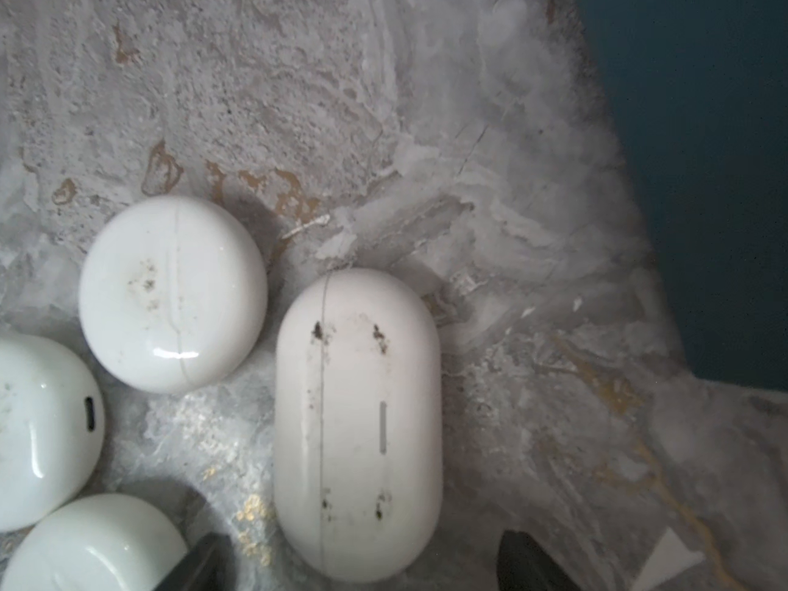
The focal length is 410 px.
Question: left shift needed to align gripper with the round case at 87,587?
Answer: Yes

